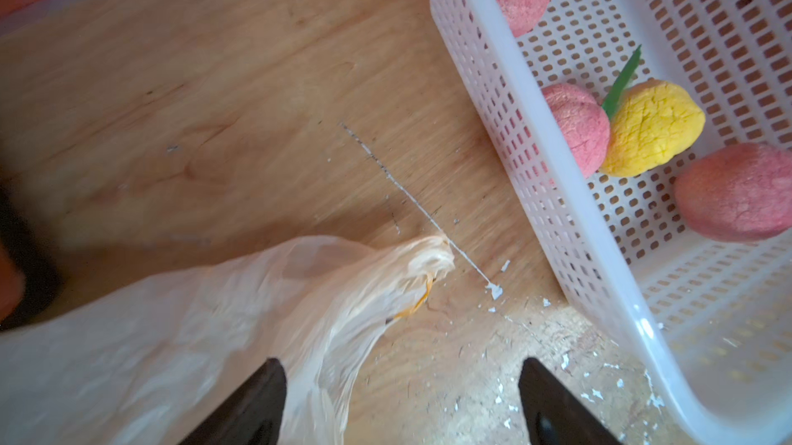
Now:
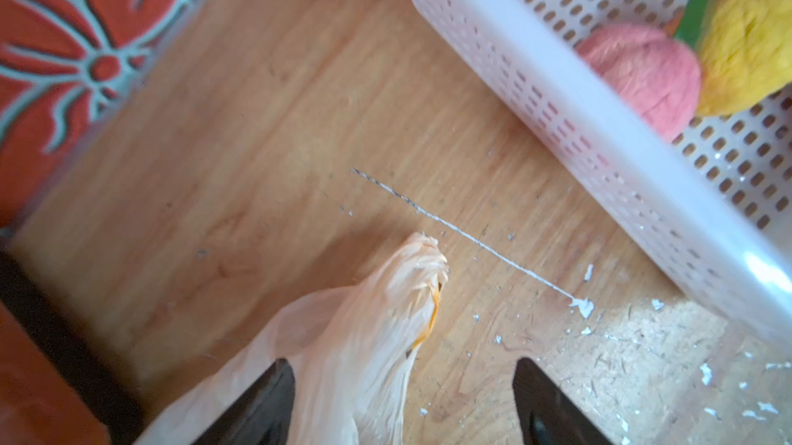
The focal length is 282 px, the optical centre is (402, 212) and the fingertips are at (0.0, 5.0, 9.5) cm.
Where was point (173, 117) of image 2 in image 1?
[178, 13]
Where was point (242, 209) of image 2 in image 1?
[226, 122]
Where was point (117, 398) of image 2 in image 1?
[35, 257]
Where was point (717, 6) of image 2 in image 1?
[630, 97]
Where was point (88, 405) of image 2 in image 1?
[5, 250]
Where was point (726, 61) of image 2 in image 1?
[627, 136]
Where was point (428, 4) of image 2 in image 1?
[443, 14]
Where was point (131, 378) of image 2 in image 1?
[53, 244]
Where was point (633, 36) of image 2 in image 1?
[577, 95]
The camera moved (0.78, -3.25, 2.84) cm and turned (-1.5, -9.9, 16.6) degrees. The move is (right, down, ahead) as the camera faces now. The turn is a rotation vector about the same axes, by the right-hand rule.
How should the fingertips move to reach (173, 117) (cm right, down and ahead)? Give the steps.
In image 1: (178, 13)
Lens distortion: small, but non-square pixels can throw off triangulation
Depth by eye ~ 22.2 cm
Right of the camera ~ -18.1 cm
Down from the camera ~ -7.0 cm
From the fingertips = (right, down, depth) - fingertips = (-18.1, -7.0, 22.2) - (0.0, 5.0, 9.5) = (-18.1, -12.0, 12.7) cm
Is that point where the fingertips would close? no
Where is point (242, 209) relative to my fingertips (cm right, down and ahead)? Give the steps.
In image 1: (226, 122)
Lens distortion: small, but non-square pixels can throw off triangulation
Depth by eye ~ 20.7 cm
Right of the camera = (x - centre x) * depth / focal length = (242 - 402) * 20.7 / 282 = -11.7 cm
Down from the camera = (y - centre y) * depth / focal length = (209 - 212) * 20.7 / 282 = -0.2 cm
From the fingertips = (right, down, depth) - fingertips = (-11.7, -0.2, 20.7) - (0.0, 5.0, 9.5) = (-11.7, -5.2, 11.2) cm
Is that point where the fingertips would close? no
